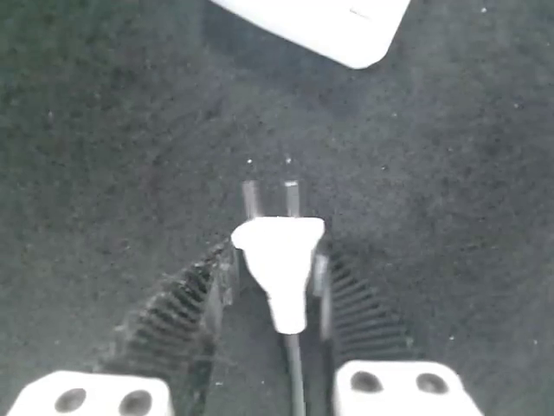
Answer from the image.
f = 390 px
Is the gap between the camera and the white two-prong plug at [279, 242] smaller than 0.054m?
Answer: No
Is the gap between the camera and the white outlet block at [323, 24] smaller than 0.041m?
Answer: No
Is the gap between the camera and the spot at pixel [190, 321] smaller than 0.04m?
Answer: No
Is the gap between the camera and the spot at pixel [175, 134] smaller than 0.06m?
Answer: No
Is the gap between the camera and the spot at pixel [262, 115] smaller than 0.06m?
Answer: No
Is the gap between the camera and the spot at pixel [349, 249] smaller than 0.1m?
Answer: No
